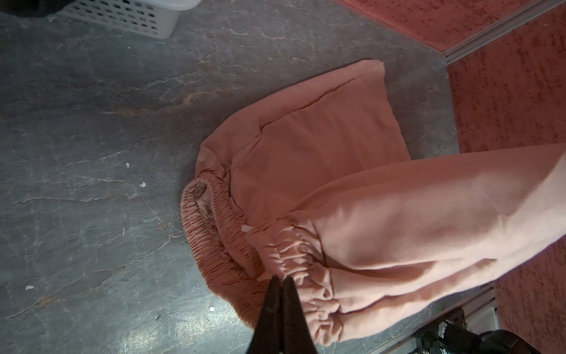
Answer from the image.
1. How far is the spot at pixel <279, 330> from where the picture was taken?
0.070 meters
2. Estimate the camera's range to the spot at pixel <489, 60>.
0.637 meters
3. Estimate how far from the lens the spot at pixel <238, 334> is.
0.287 meters
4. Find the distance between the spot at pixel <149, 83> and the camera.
0.276 meters
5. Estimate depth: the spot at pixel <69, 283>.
0.218 meters
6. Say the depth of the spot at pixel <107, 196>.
0.241 meters
